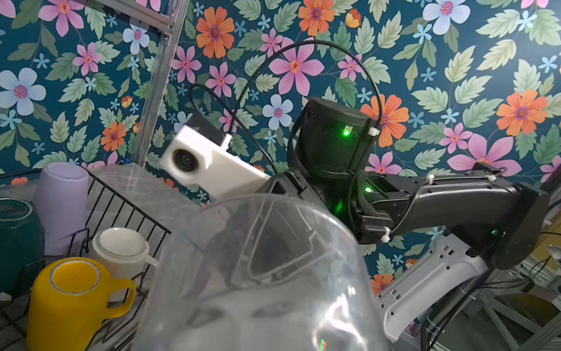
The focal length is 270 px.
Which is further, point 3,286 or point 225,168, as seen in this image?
point 3,286

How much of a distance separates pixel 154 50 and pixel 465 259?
34.08 inches

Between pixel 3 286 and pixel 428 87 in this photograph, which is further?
pixel 428 87

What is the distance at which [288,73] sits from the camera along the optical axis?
741 millimetres

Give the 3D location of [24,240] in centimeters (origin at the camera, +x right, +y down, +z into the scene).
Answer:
(-32.8, 7.7, 31.3)

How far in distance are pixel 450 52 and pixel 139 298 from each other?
0.801 m

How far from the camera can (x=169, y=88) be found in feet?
2.746

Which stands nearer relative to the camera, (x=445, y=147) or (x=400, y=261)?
(x=445, y=147)

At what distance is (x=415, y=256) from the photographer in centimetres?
73.7

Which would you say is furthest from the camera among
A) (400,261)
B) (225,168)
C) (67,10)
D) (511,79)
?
(400,261)

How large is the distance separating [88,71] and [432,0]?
0.790 meters

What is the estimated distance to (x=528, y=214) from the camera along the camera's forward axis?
0.352 m

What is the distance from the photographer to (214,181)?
21.9 cm

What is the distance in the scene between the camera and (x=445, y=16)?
63.6 centimetres

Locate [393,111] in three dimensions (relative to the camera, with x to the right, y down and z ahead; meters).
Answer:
(0.274, -0.144, 0.692)

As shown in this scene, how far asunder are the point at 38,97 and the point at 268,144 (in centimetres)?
53.5

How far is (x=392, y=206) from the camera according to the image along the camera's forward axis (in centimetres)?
29.2

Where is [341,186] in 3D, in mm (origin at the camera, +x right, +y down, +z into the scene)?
(62, 12, 286)

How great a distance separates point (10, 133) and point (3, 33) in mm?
179

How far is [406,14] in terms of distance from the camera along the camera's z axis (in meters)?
0.653

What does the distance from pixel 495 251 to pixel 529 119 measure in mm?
408

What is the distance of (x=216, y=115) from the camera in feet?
2.672

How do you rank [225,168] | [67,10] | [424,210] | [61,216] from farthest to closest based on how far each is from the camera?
[67,10] > [61,216] > [424,210] > [225,168]
